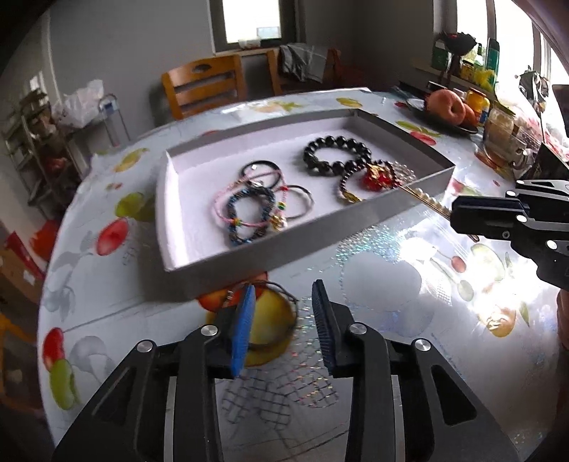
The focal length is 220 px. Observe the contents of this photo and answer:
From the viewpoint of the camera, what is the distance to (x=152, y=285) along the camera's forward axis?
0.148 metres

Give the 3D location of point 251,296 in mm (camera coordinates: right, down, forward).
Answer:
(-16, 30, 104)

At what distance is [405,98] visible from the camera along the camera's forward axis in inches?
20.37

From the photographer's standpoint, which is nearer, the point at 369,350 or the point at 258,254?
the point at 369,350

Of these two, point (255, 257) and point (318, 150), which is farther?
point (318, 150)

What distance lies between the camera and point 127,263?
0.534 feet

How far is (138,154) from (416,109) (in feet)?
1.943

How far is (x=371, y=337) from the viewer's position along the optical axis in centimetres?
6.9

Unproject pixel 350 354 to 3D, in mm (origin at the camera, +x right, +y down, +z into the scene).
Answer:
(23, 42, 66)

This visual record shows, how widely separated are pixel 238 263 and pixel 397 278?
11.2cm

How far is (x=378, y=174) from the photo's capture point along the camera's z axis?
0.201 meters

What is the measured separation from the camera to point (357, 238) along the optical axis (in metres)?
0.169

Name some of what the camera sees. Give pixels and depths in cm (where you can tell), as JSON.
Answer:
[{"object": "thin wire bangle", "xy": [281, 288]}, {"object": "grey tray", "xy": [285, 249], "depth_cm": 14.1}]

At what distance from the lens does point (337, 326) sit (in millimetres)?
80

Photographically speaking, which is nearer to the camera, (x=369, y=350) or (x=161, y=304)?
(x=369, y=350)

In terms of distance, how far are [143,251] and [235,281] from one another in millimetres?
100

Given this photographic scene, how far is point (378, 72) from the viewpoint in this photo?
924 millimetres

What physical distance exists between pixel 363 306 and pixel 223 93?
3.940ft
